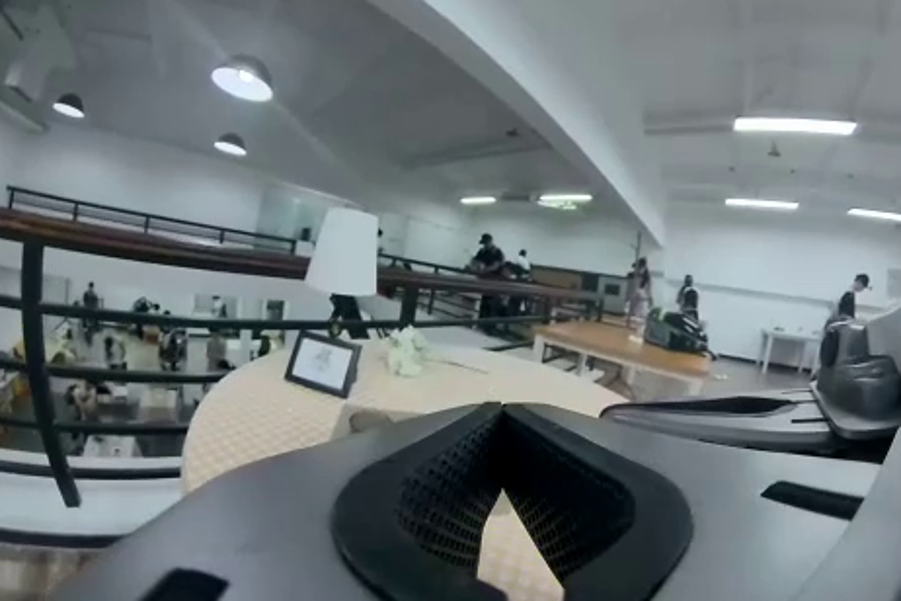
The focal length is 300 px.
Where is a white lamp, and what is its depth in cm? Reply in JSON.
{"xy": [342, 266], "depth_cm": 54.4}
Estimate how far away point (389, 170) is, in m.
5.691
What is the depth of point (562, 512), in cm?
6.7
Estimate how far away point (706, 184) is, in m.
4.598
